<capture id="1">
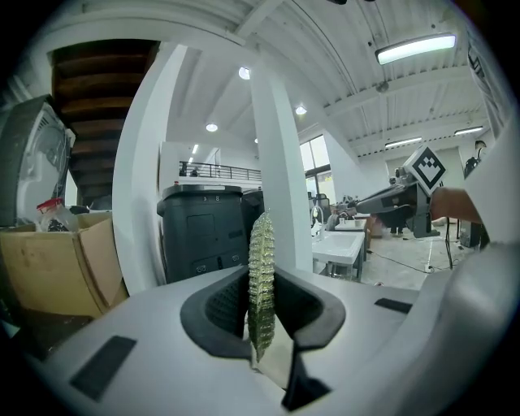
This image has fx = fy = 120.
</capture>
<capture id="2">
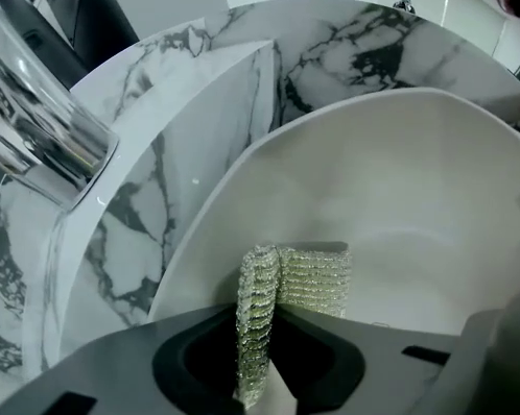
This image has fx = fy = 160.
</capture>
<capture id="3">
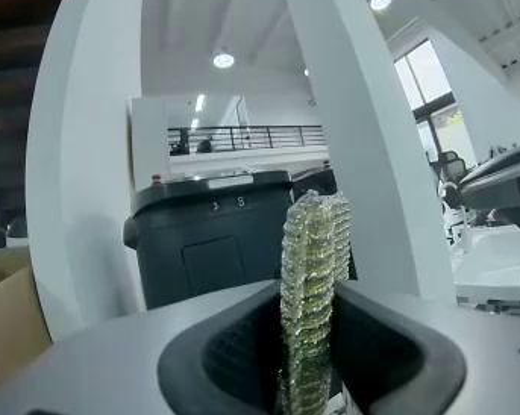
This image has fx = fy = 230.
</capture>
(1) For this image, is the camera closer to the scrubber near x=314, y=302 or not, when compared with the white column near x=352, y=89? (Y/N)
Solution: Y
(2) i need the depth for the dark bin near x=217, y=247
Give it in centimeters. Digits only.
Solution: 67.3
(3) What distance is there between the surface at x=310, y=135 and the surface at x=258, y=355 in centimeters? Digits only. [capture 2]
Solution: 12.4
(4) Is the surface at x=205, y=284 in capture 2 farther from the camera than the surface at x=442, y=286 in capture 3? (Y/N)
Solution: N
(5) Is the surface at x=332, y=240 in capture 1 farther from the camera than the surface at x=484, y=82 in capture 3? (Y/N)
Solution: N
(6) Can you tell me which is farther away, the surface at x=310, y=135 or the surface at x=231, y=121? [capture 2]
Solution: surface at x=231, y=121
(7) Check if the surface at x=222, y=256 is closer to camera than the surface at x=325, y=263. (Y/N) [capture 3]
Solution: N
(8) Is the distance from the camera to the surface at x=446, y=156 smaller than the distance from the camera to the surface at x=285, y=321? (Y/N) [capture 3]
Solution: N
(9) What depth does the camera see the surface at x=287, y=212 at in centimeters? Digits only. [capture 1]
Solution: 74.0
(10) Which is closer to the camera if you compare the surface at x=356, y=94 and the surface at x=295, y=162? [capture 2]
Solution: surface at x=295, y=162
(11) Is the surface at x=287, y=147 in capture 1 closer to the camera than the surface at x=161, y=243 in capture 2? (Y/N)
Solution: N
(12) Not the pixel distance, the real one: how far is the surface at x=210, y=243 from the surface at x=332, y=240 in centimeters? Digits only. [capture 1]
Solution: 119.8
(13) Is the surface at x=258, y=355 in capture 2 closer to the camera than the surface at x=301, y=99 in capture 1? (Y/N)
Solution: Y
